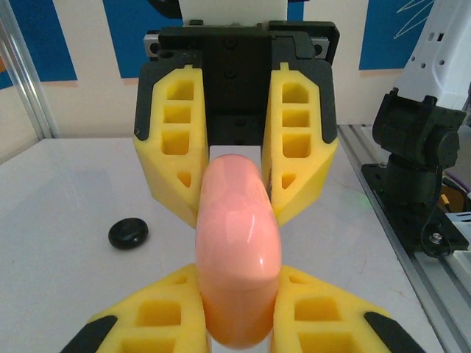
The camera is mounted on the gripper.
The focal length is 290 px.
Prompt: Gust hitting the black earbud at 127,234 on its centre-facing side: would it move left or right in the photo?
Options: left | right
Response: left

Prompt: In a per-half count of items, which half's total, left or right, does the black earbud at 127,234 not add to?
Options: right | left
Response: right

